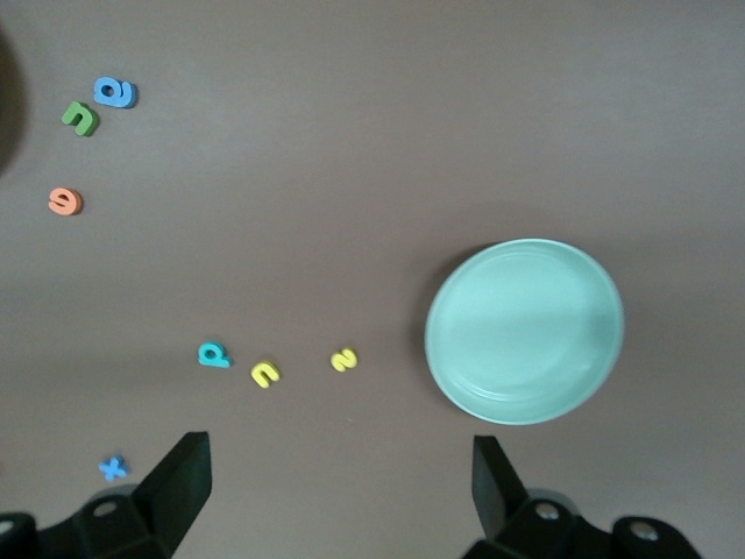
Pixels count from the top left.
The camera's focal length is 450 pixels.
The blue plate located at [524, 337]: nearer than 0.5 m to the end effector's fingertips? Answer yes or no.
Yes.

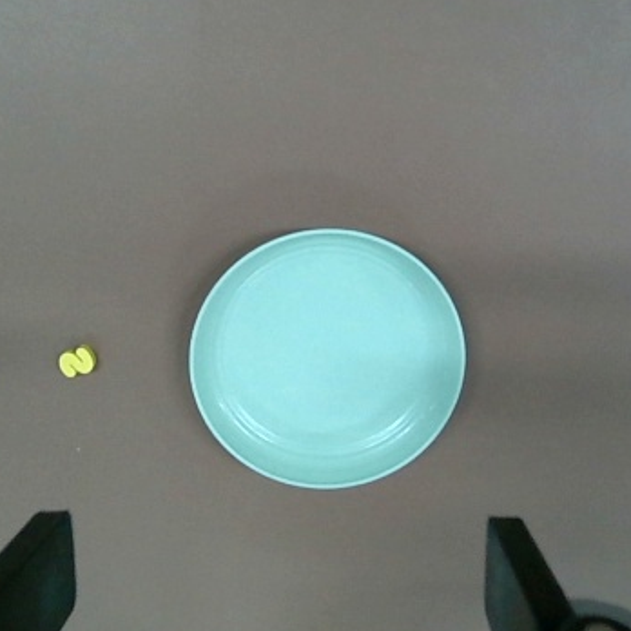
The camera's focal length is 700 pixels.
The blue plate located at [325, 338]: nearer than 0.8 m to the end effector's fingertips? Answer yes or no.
Yes.

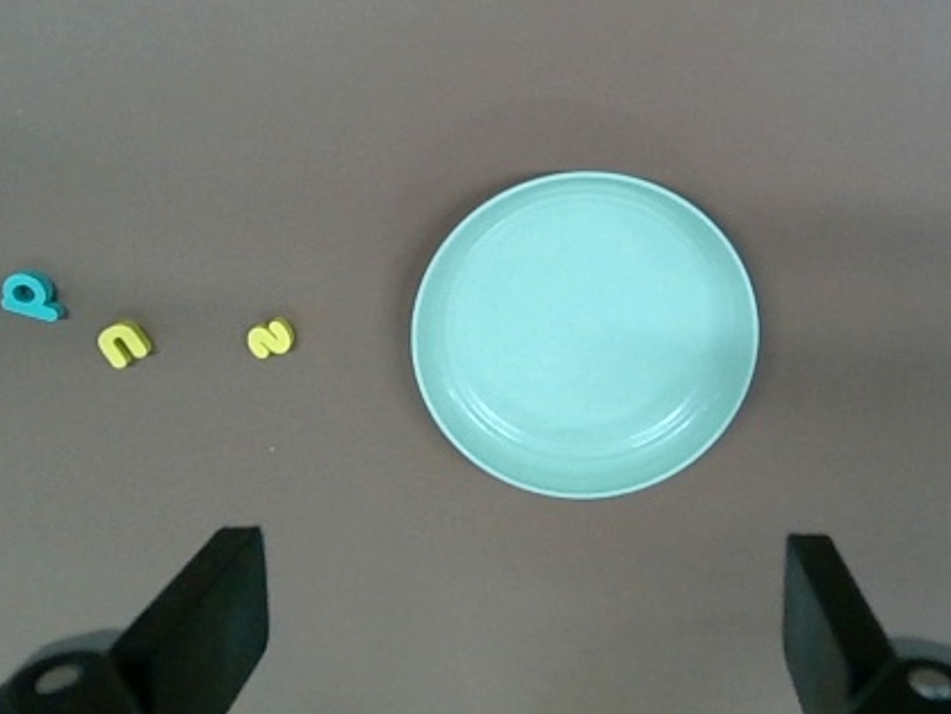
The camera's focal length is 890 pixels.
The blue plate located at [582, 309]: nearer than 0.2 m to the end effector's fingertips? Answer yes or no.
No.

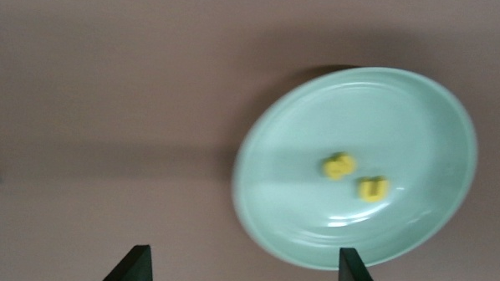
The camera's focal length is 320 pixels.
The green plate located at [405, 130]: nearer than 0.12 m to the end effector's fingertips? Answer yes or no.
No.

